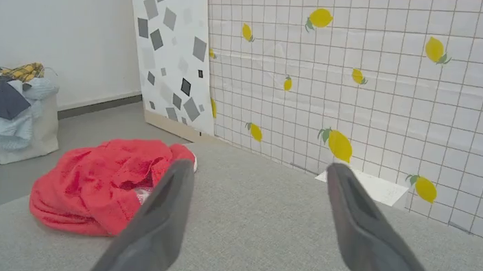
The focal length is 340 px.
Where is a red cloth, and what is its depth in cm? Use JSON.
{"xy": [82, 197], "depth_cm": 36.7}
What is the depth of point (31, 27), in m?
1.647
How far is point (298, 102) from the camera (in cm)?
106.5
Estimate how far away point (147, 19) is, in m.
1.494
